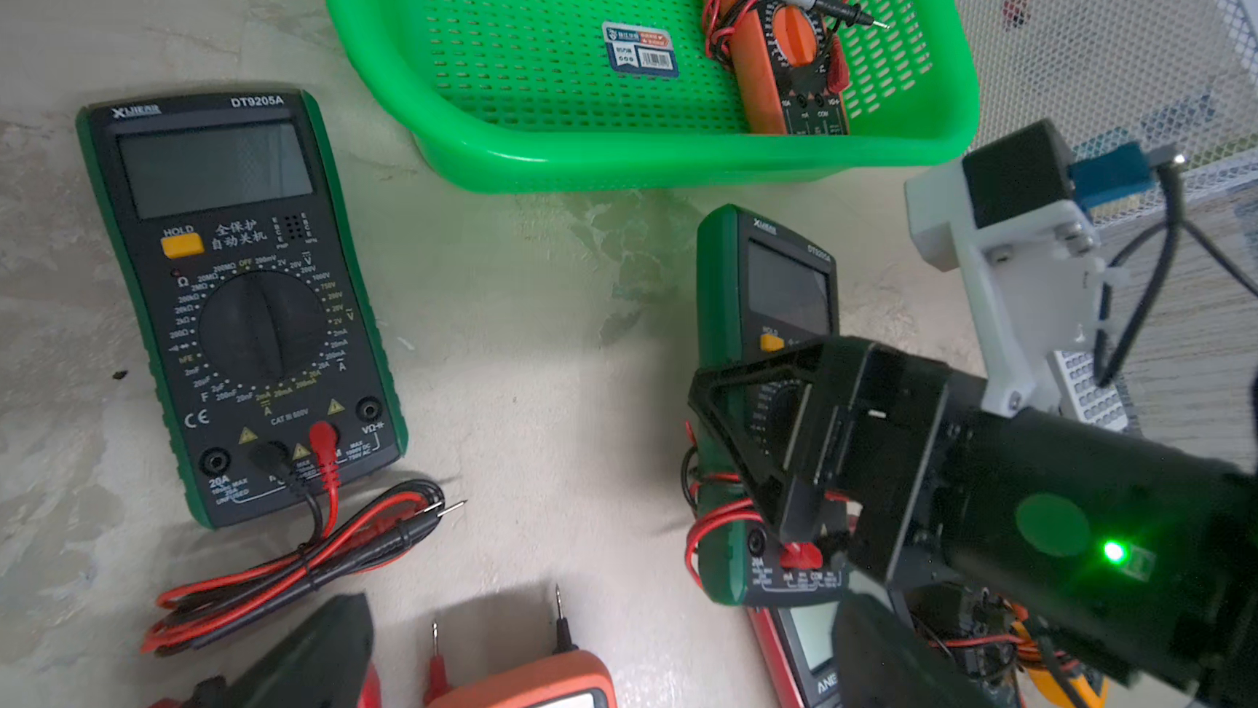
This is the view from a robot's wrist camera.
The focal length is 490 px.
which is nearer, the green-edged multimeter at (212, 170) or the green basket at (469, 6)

The green-edged multimeter

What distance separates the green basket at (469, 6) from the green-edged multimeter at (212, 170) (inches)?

6.6 inches

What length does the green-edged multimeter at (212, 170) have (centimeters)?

15.8 centimeters

